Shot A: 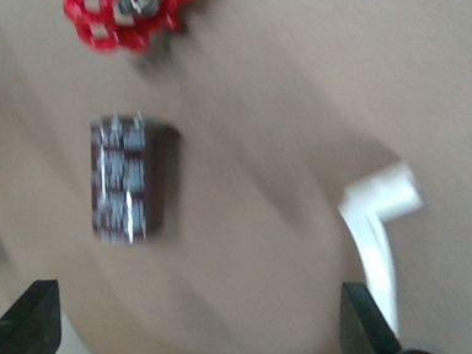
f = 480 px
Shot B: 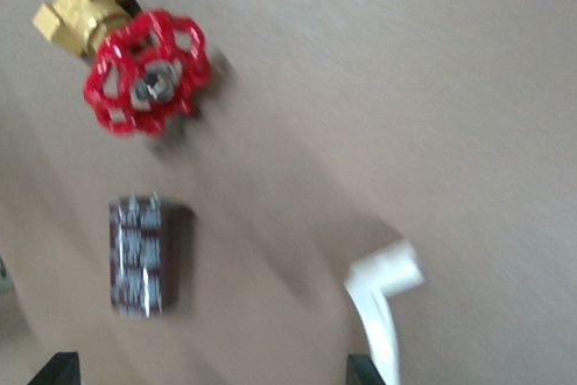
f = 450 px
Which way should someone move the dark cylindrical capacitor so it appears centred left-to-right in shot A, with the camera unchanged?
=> right
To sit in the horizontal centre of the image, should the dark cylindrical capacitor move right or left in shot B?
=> right
